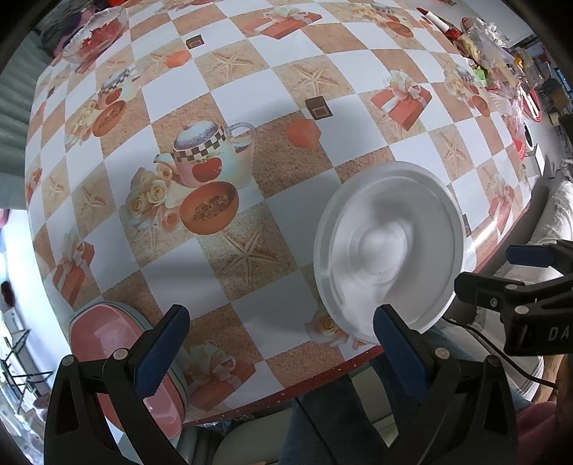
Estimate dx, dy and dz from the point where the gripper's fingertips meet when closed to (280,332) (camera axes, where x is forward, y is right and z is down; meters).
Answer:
(0.059, -0.003, 0.044)

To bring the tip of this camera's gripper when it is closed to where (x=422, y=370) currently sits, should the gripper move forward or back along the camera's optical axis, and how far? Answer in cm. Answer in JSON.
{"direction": "back", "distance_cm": 7.3}

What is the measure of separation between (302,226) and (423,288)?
0.389 ft

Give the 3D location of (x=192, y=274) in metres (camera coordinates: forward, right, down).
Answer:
(0.182, -0.081, 0.025)

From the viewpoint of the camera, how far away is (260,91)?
0.576 ft

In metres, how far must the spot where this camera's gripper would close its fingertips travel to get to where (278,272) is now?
0.057

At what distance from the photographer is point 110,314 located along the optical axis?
0.523ft

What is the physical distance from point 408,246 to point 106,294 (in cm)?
30.2

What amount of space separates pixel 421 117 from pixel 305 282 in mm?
228

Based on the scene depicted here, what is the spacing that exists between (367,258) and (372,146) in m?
0.109

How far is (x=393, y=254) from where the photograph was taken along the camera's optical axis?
174mm

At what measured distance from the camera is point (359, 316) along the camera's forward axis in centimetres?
15.1

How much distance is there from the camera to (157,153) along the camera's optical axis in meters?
0.172

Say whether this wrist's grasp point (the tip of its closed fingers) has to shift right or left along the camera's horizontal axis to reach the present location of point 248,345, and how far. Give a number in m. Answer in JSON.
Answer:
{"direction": "left", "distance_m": 0.033}

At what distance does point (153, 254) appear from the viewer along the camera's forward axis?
0.584 ft

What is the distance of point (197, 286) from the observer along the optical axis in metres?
0.182

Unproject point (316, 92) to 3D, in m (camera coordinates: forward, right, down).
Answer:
(0.179, 0.032, -0.152)

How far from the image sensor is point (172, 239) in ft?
0.586

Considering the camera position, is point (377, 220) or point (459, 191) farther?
point (459, 191)

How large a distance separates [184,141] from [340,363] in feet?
0.862

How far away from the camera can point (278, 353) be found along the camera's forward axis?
190 mm

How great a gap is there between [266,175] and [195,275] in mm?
106

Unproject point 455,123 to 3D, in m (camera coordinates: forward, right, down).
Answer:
(0.192, 0.226, -0.161)
